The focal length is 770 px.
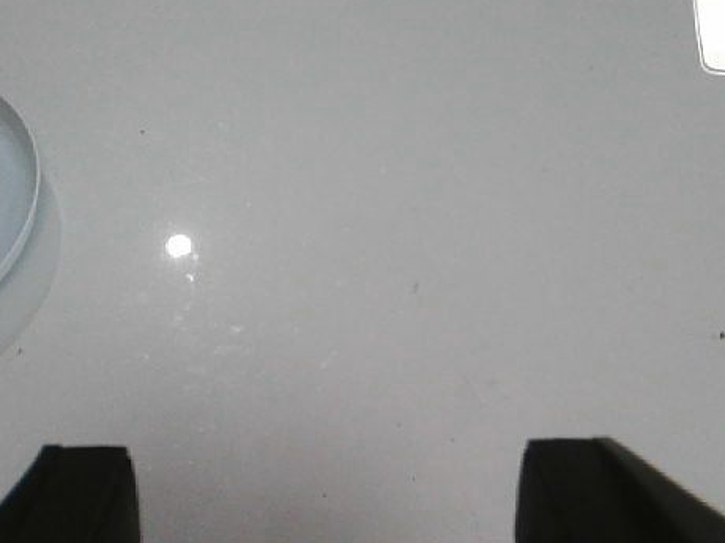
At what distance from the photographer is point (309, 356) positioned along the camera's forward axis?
383mm

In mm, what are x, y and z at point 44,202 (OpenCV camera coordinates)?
(-175, -38, 421)

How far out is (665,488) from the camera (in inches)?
3.74

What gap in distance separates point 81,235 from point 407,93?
209mm

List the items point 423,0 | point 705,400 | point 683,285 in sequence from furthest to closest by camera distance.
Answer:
point 423,0
point 683,285
point 705,400

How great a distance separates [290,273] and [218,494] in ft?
0.394

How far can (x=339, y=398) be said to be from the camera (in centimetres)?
37.3

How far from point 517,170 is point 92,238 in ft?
0.784

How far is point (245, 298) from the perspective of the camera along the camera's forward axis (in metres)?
0.397

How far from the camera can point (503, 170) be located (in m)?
0.448

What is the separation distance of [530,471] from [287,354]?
28.1 centimetres

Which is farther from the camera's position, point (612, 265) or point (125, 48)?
point (125, 48)

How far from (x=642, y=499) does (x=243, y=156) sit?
1.232 feet

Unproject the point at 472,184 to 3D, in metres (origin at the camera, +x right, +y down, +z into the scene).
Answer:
(0.061, -0.048, 0.442)

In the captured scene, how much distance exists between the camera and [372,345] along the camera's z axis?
388mm

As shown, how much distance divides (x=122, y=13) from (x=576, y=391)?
360 millimetres

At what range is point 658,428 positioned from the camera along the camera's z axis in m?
0.375

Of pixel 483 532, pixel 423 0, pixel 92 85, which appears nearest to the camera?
pixel 483 532

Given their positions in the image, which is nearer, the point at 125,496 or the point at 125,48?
the point at 125,496

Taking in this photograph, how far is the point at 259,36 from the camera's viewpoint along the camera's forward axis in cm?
49.2

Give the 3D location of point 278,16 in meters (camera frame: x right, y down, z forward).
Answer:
(-0.054, -0.164, 0.502)

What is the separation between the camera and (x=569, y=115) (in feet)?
1.545

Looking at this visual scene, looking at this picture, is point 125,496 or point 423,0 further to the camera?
point 423,0
